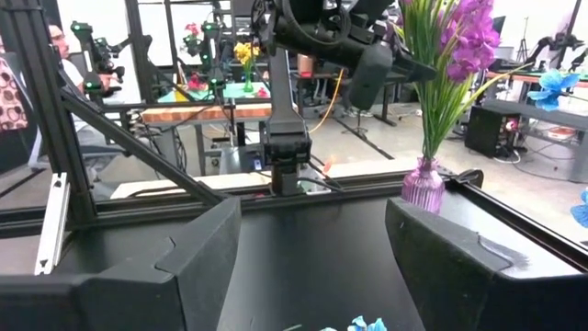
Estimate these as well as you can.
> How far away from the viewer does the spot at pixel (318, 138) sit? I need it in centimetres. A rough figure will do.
393 centimetres or so.
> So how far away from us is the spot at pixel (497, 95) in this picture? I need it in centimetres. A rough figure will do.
355 centimetres, roughly.
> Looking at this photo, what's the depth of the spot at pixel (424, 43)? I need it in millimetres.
359 millimetres or so.
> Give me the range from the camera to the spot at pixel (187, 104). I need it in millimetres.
I'd say 1542 millimetres.
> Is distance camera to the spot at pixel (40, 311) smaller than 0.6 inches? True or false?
false
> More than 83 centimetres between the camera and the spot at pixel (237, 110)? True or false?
true
